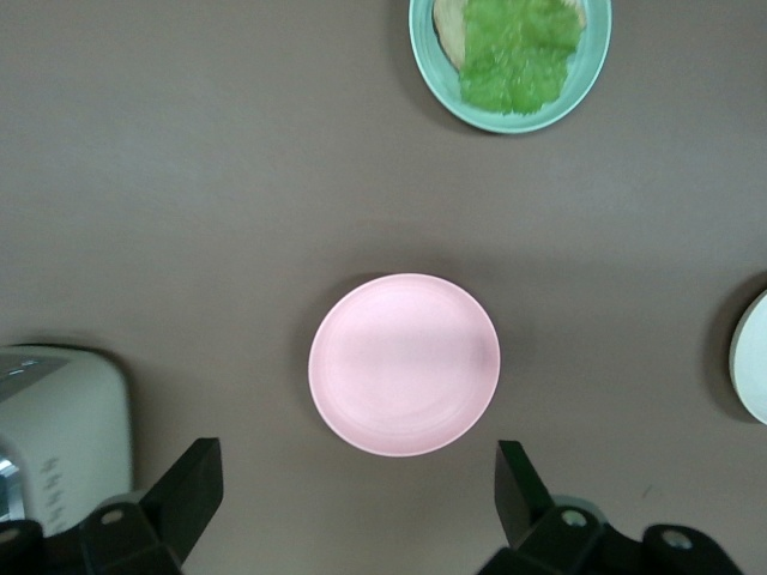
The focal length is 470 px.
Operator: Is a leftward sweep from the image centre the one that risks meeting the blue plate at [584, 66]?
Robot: no
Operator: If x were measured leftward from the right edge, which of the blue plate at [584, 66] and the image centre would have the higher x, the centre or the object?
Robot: the centre
